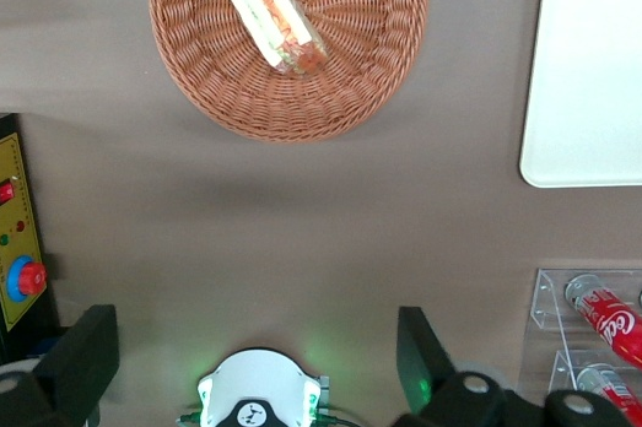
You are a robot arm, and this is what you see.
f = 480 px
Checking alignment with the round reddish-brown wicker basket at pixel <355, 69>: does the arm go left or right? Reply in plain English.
To bring the tool in line with the round reddish-brown wicker basket at pixel <355, 69>, nudge it right.
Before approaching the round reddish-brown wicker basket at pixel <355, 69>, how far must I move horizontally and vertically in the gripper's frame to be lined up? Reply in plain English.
In the tool frame, pointing the fingers straight at the round reddish-brown wicker basket at pixel <355, 69> calls for a shift of 8.3 cm right and 9.2 cm up.
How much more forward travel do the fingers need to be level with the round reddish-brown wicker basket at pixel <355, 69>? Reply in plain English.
The approach depth from the fingertips to the round reddish-brown wicker basket at pixel <355, 69> is about 41.6 cm.
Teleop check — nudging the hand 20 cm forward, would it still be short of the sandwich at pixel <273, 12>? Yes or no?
Yes
